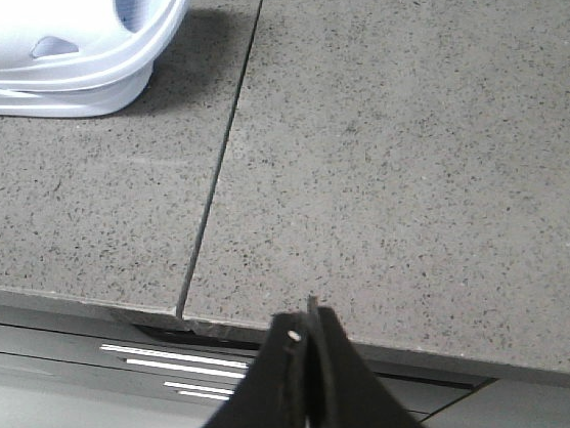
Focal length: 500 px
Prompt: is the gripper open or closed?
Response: hard to tell, it's a dark blur

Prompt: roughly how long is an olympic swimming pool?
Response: 50 metres

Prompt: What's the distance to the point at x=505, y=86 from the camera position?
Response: 35.3 cm

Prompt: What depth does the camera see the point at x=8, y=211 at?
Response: 33.0 cm

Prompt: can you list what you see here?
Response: speckled stone slabs, a white object, a shiny grey surface, a dark blurry gripper

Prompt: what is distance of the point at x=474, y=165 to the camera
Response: 32.5 cm

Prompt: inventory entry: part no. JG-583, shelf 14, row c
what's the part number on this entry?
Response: the part number is JG-583.

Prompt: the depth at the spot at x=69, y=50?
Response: 31.3 cm

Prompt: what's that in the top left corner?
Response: it's a smooth, shiny white object with rounded edges, only partly in view.

